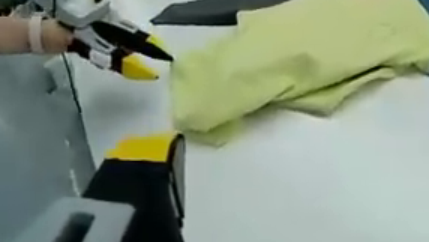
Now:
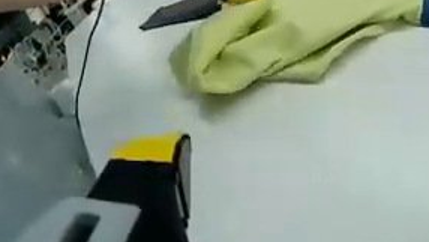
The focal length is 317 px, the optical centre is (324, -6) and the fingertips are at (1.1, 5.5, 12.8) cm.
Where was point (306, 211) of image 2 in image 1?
[307, 239]
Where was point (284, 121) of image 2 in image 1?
[292, 150]
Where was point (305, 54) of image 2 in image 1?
[318, 87]
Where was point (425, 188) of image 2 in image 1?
[426, 235]
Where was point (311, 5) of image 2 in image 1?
[327, 35]
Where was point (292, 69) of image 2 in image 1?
[304, 99]
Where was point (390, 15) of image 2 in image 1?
[404, 61]
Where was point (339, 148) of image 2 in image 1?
[344, 184]
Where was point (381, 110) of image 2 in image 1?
[386, 154]
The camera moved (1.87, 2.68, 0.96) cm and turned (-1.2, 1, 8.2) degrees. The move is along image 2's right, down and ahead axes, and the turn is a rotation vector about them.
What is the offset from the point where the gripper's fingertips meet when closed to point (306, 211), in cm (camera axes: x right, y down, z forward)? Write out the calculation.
Match in image 1: (307, 239)
Lens distortion: too large to triangulate
Depth by eye ≈ 15.7 cm
Right of the camera ≈ -1.1 cm
Down from the camera ≈ 12.9 cm
Offset = (right, down, depth) − fingertips = (-1.1, 12.9, 15.7) − (1.1, 5.5, 12.8) = (-2.2, 7.4, 2.9) cm
If I closed now, would that point be between the fingertips? no
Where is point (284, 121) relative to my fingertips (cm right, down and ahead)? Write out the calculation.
Match in image 1: (292, 150)
Lens distortion: large, but it has little effect on this depth
With the camera's turn undone = (292, 150) rotated by (1.2, -1, -8.2) degrees = (309, 145)
Disparity in x = 309 − 284 = 25 px
Pixels from centre = 309 − 324 = -15 px
Depth = (focal length × move right − pixels from centre × move ahead) / disparity = (317 × 1.87 − (-15) × 0.96) / 25 = (592.79 − (-14.4)) / 25 = 607.19 / 25 = 24.3 cm
Right of the camera ≈ -3.3 cm
Down from the camera ≈ 10.3 cm
Offset = (right, down, depth) − fingertips = (-3.3, 10.3, 24.3) − (1.1, 5.5, 12.8) = (-4.4, 4.8, 11.5) cm
If I closed now, would that point be between the fingertips? no
